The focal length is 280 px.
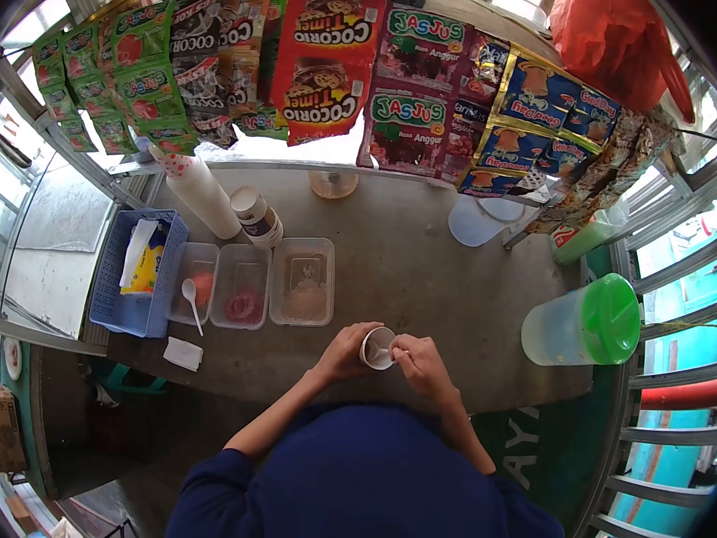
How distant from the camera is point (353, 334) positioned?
43.0cm

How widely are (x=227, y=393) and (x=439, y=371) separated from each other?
15.91 inches

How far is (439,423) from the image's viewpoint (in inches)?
12.21

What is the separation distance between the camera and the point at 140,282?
0.46 m

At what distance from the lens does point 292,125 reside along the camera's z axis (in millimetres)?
183

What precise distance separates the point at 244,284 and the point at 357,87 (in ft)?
1.50

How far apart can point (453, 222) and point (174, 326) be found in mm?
657

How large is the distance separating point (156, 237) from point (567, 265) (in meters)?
1.04

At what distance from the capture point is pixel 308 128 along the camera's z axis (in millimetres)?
188

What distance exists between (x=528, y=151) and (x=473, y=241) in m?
0.35

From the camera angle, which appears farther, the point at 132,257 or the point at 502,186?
the point at 132,257

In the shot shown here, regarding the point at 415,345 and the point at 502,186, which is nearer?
the point at 502,186

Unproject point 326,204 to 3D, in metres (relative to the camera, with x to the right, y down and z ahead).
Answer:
(-0.071, -0.147, 0.610)

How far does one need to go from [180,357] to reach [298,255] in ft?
1.09

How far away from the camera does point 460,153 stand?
273 mm

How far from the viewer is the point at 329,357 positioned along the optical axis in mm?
432

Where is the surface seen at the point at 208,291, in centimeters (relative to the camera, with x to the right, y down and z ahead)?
(-31.5, 4.7, 51.7)

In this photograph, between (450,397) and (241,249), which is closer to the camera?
(450,397)

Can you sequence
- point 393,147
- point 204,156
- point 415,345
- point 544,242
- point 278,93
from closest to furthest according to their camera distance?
point 278,93 → point 393,147 → point 415,345 → point 204,156 → point 544,242

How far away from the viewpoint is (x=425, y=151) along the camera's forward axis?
21.3cm

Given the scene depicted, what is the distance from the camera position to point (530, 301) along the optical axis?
0.57 metres

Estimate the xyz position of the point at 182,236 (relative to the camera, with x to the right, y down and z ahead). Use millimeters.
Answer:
(-400, -78, 535)

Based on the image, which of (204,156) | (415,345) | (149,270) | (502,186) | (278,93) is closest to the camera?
(278,93)
